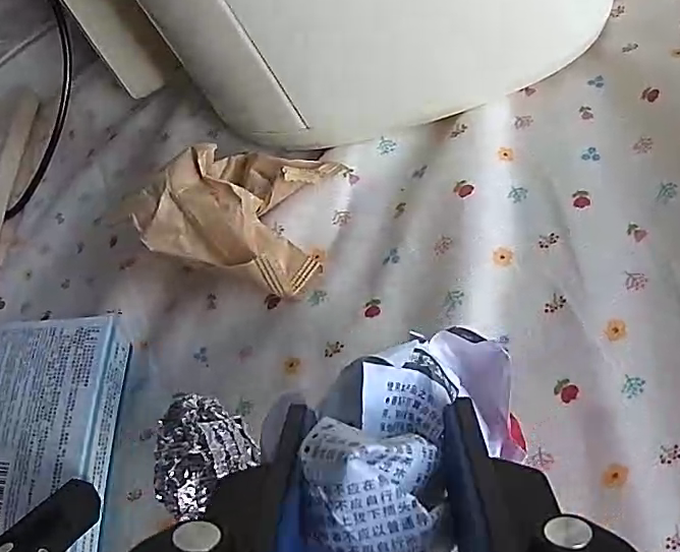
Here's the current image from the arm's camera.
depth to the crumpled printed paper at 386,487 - 10.0 centimeters.
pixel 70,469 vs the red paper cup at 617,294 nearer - Not in frame.
